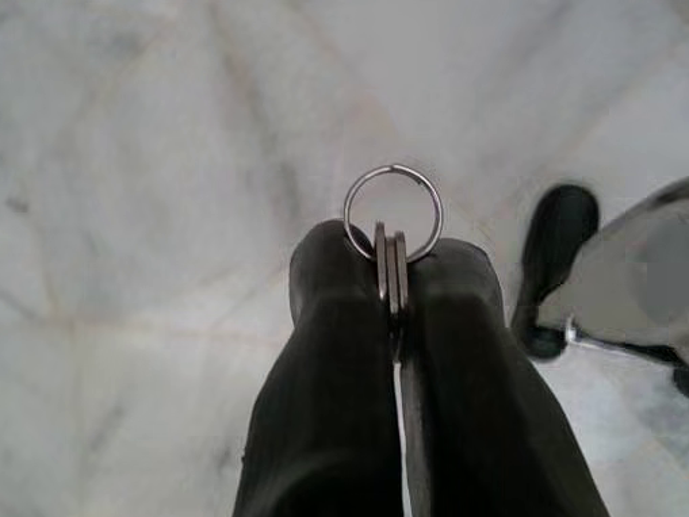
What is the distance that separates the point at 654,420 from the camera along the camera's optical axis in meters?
0.612

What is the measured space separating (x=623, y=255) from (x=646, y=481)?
45.1cm

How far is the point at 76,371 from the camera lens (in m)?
0.729

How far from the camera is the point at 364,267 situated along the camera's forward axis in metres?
0.086

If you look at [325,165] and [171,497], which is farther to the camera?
[171,497]

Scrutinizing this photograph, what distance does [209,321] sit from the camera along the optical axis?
681mm

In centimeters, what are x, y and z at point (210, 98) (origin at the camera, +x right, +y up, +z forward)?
(-16.0, 19.0, 63.4)

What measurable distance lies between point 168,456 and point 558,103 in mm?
651

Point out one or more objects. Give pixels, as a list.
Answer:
- silver key ring (394, 215)

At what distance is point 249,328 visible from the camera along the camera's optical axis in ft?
2.206

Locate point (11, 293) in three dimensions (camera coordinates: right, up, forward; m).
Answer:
(-0.452, -0.047, 0.729)

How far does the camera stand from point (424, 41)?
592 mm

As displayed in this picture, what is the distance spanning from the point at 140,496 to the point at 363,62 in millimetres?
640

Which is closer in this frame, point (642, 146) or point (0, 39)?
point (642, 146)

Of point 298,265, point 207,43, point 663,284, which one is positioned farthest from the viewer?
point 207,43

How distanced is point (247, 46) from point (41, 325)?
0.461 metres

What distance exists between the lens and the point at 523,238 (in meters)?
0.608

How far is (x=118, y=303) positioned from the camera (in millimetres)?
700
